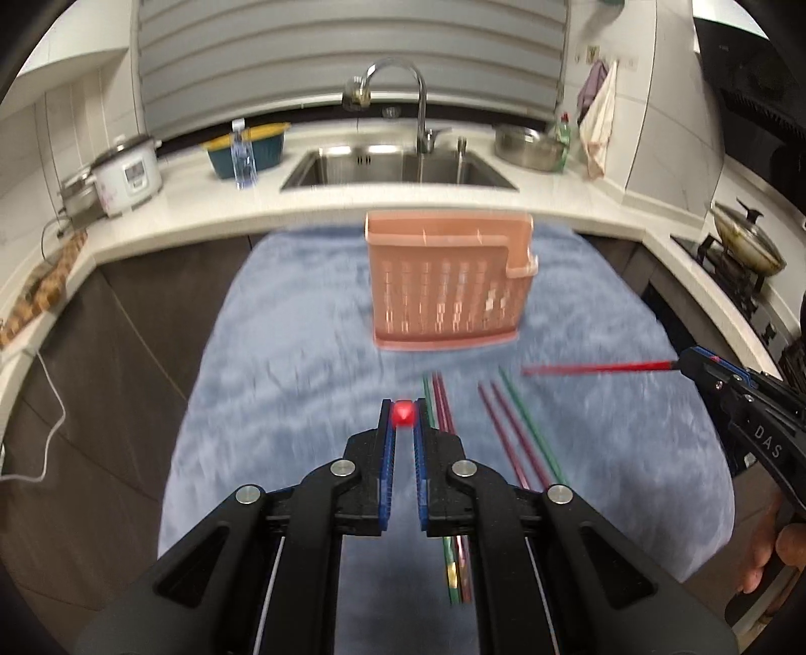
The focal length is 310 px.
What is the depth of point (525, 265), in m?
0.341
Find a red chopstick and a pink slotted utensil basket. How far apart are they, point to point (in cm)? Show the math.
Red chopstick: at (555, 369), depth: about 34.6 cm
Pink slotted utensil basket: at (452, 276), depth: about 30.6 cm
Offset across the image: about 17.1 cm
Depth offset = 34.6 - 30.6 = 4.0 cm
Total distance = sqrt(offset across the image^2 + depth offset^2) = sqrt(17.1^2 + 4.0^2) = 17.6 cm
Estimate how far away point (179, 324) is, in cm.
71.6
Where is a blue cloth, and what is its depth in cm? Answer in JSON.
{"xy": [295, 376], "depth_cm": 33.5}
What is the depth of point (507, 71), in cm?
81.5
